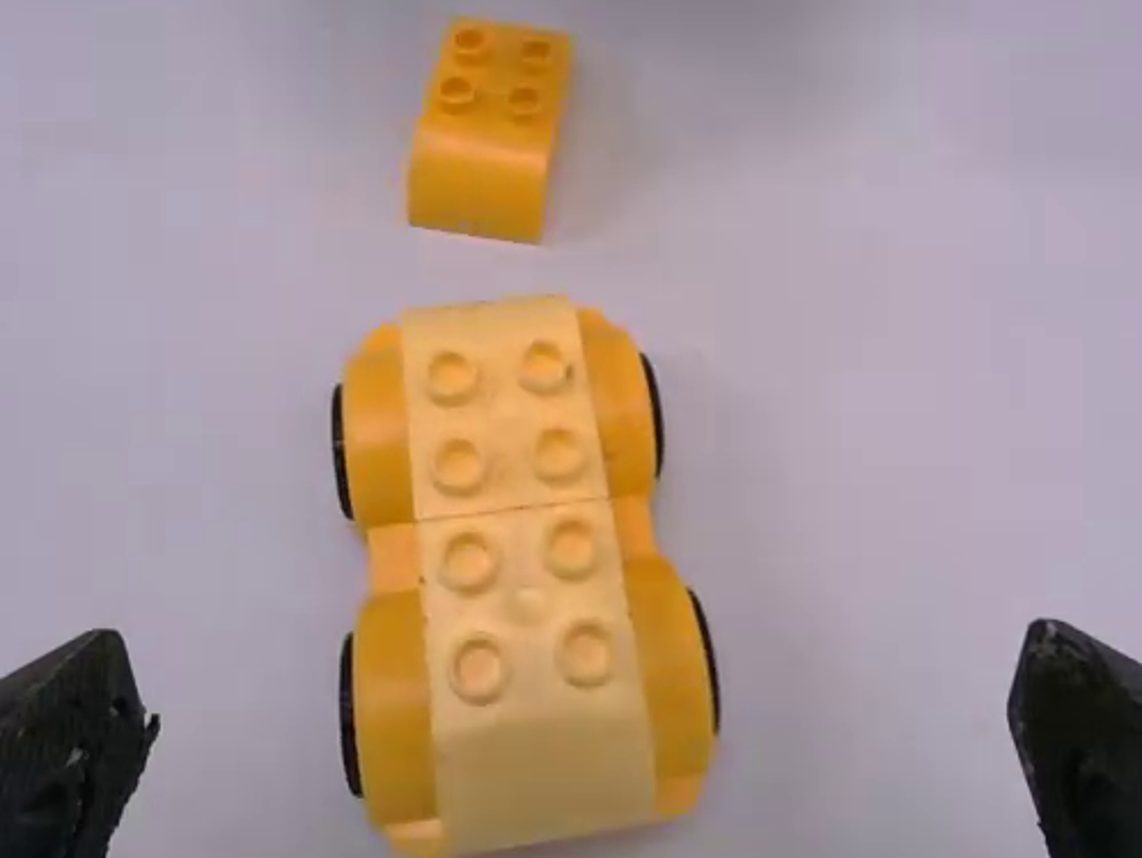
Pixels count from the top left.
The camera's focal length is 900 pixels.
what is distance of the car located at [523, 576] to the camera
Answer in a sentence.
The car located at [523, 576] has a depth from the camera of 14.1 centimetres.

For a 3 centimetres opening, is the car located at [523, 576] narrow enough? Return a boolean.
false

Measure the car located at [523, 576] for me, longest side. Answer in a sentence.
Measured along its longest side, the car located at [523, 576] is about 9.0 centimetres.

